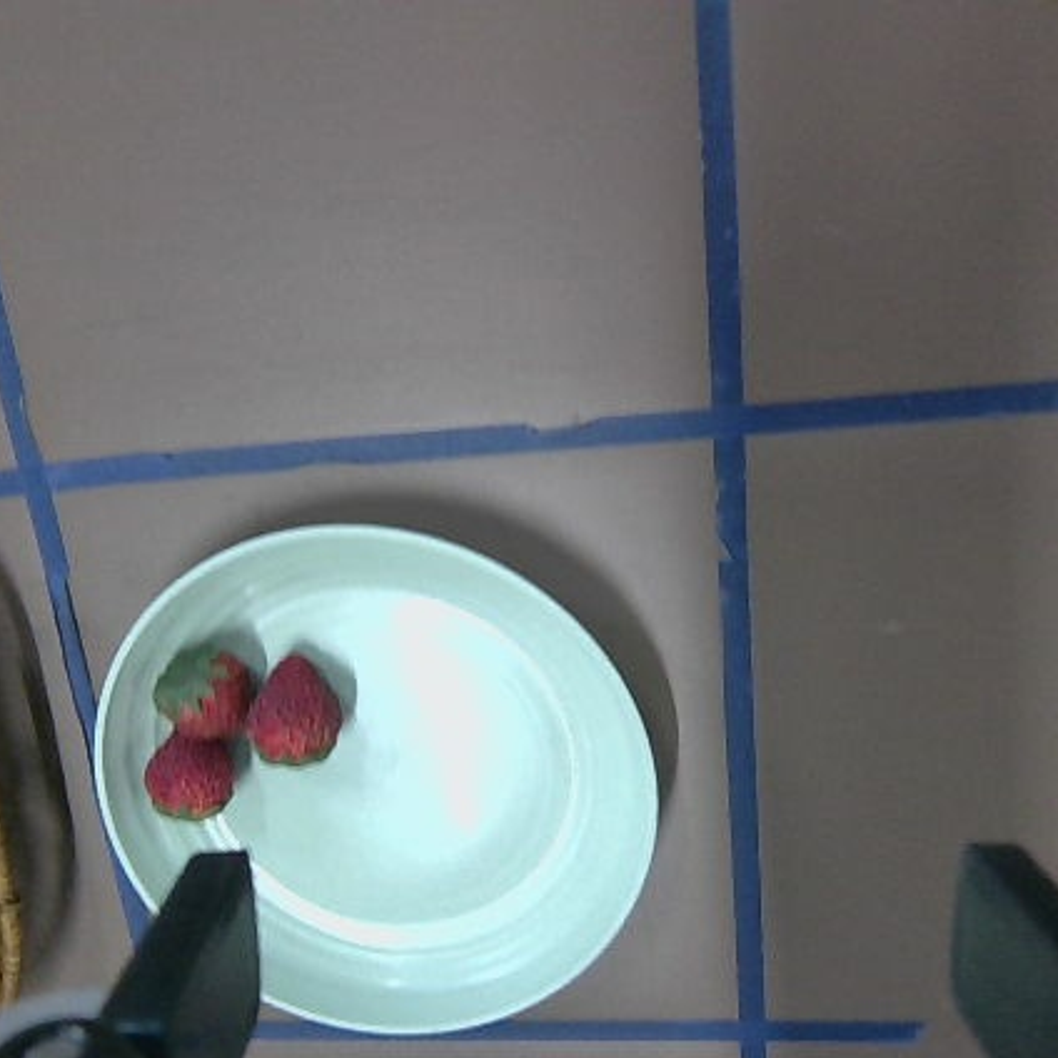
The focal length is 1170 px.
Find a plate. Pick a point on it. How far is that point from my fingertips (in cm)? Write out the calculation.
Where the fingertips would meet: at (603, 877), depth: about 15.9 cm
Plate: at (452, 867), depth: about 43.0 cm
Ahead = object depth - fingertip depth = 43.0 - 15.9 = 27.1 cm
Right of the fingertips: about -3.6 cm
Down from the fingertips: about 6.2 cm
Total distance = sqrt(ahead^2 + right^2 + down^2) = sqrt(27.1^2 + (-3.6)^2 + 6.2^2) = 28.0 cm
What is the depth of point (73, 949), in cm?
47.5
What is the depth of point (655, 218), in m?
0.349
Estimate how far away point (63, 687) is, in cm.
43.4
